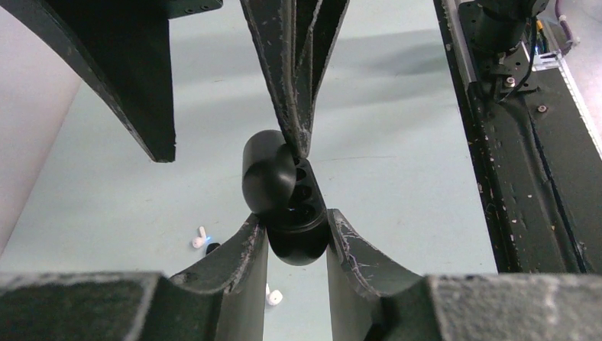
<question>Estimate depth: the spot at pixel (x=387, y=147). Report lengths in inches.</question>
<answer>18.1 inches</answer>
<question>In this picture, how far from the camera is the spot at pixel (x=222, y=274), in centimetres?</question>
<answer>7.9 centimetres</answer>
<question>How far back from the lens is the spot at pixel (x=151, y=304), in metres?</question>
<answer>0.038 metres</answer>
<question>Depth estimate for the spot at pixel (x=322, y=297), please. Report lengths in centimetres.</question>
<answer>38.3 centimetres</answer>
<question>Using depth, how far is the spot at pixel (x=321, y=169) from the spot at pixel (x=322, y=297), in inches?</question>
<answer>6.7 inches</answer>
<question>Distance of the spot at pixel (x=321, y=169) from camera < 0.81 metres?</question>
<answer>yes</answer>
